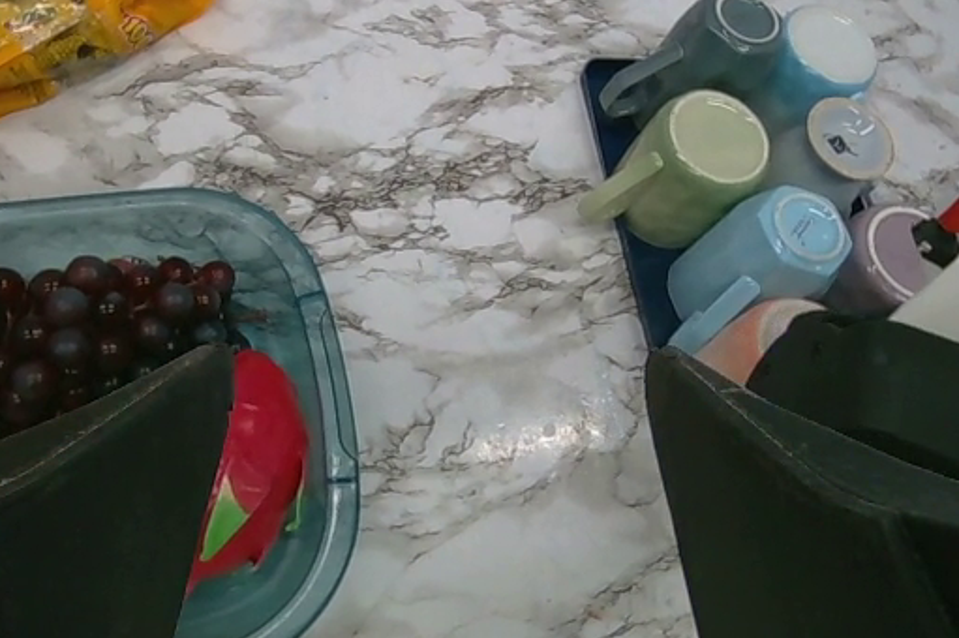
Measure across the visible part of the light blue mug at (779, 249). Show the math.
True size ≈ 11.8 cm
Opposite edges: (671, 297), (841, 222)
Size in pixels = √((841 − 671)² + (297 − 222)²) = 186 px
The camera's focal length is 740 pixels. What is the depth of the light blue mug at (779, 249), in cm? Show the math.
Depth = focal length × true size ÷ size in pixels = 740 × 11.8 ÷ 186 = 46.9 cm
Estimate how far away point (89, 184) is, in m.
0.487
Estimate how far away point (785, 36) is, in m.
0.541
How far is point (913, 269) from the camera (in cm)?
47.9
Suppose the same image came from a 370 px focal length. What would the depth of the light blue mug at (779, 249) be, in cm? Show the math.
Depth = focal length × true size ÷ size in pixels = 370 × 11.8 ÷ 186 = 23.5 cm
